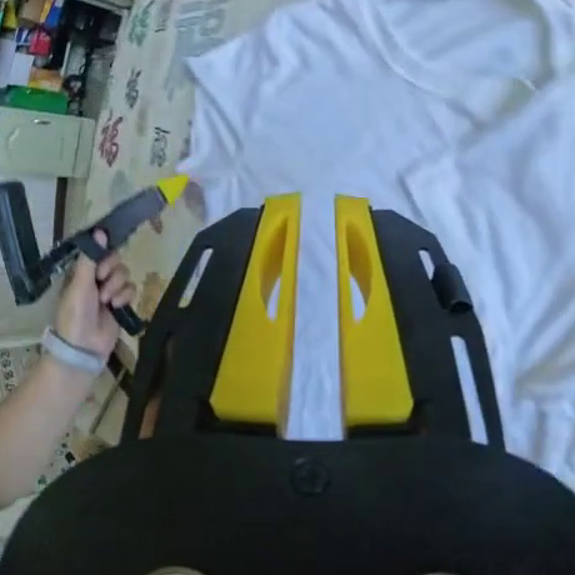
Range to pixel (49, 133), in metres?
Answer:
Pixel (49, 133) sits about 1.511 m away.
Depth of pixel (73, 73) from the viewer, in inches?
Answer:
Roughly 64.2 in from the viewpoint.
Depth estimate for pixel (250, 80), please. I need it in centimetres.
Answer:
Estimated at 30.8 cm.
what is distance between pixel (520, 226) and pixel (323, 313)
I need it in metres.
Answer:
approx 0.164 m
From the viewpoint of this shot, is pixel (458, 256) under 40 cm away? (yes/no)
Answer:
yes
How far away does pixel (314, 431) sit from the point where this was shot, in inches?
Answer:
Looks like 12.4 in.
